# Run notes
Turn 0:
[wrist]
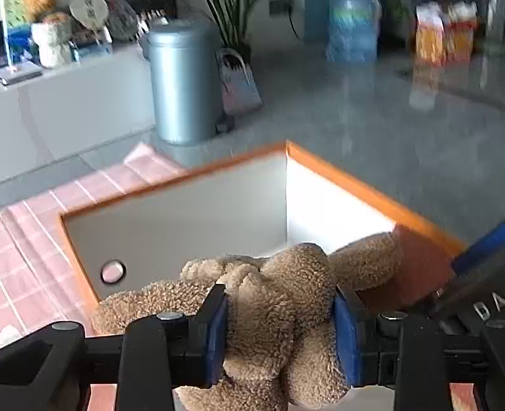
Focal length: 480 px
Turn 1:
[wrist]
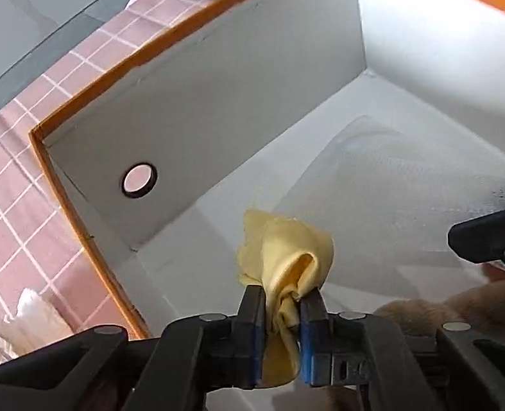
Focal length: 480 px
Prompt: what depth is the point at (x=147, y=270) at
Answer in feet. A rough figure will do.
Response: 1 foot.

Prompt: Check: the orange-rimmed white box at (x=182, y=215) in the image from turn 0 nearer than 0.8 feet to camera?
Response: No.

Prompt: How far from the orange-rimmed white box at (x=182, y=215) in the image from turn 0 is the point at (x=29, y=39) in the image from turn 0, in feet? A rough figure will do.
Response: 5 feet.

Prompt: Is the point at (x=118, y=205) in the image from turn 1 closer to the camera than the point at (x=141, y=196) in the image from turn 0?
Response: Yes.

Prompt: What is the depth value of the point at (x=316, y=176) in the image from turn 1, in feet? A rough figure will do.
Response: 1 foot.

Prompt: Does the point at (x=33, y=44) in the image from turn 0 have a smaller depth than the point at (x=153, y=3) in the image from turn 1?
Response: No.

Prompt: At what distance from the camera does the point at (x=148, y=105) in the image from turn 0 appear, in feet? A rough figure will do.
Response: 6 feet.

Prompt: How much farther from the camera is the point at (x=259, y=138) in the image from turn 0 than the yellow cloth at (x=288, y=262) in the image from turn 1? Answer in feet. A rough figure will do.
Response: 5 feet.

